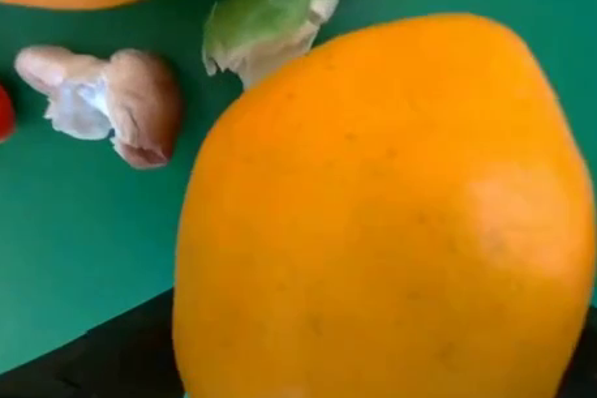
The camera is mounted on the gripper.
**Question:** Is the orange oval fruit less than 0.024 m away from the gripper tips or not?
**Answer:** No.

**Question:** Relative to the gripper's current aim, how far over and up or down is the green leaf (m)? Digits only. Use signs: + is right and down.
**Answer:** -0.02, -0.06

